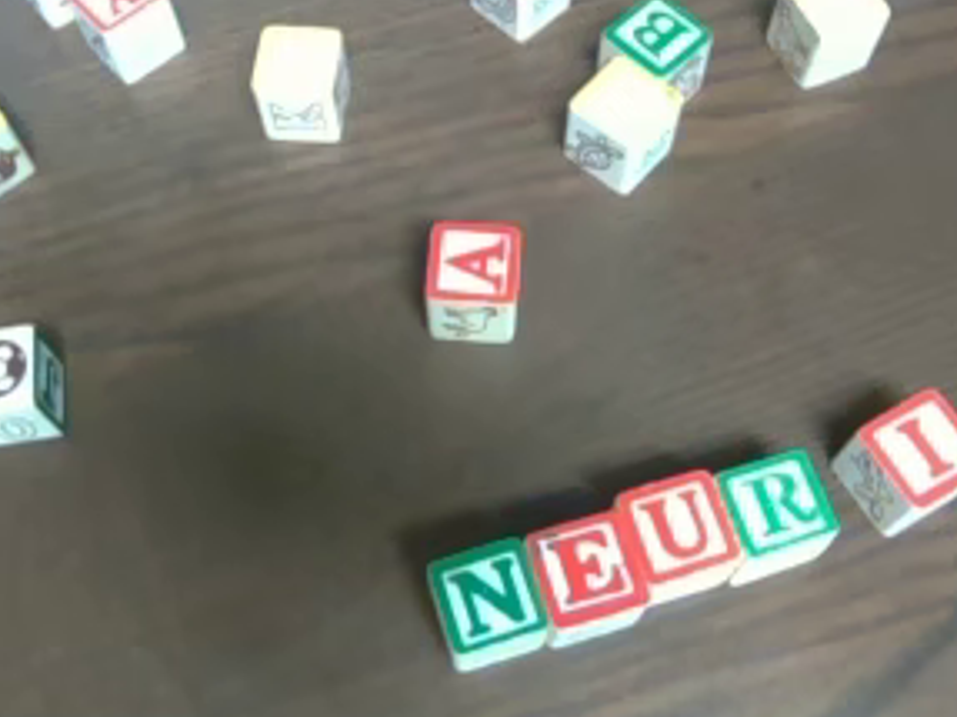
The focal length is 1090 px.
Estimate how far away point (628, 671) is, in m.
0.334
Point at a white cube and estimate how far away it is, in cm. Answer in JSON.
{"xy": [831, 15], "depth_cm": 39.1}
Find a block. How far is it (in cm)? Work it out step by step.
Location: (911, 458)
Edges: (877, 417), (943, 505)
Span in the image = sqrt((943 - 877)**2 + (505 - 417)**2) = 110 px
True span ~ 3.2 cm
Distance from the camera = focal length * true span / span in the image = 1090 * 3.2 / 110 = 31.7 cm
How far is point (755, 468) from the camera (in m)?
0.326
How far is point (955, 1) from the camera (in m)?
0.430
